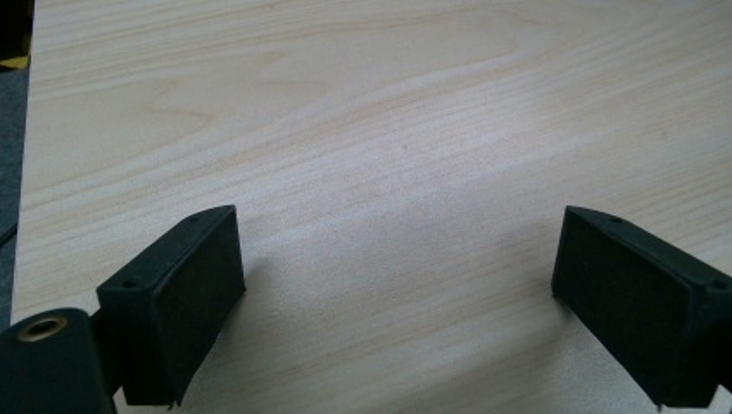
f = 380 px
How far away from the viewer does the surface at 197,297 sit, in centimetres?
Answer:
8 centimetres from the camera.
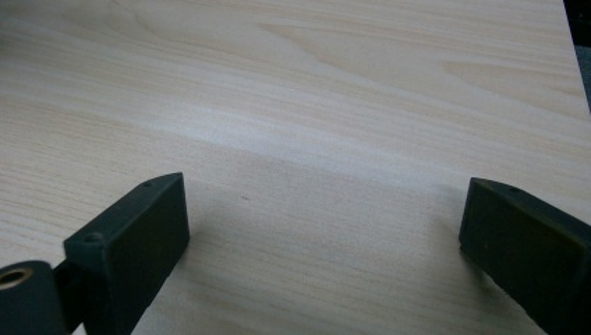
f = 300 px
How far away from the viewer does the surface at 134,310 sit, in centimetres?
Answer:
6 centimetres from the camera.
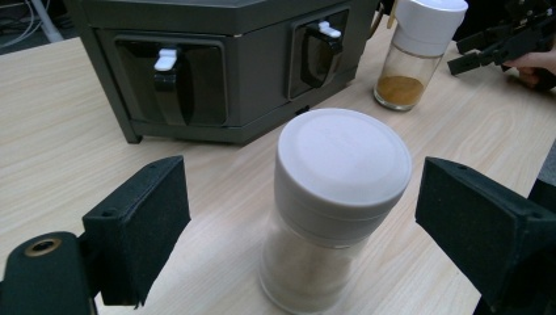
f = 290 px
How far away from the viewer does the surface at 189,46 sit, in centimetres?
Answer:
20 centimetres from the camera.
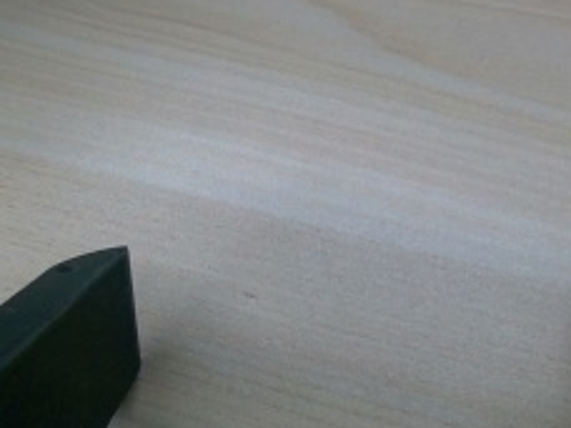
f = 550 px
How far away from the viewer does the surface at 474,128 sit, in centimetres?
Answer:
13 centimetres from the camera.
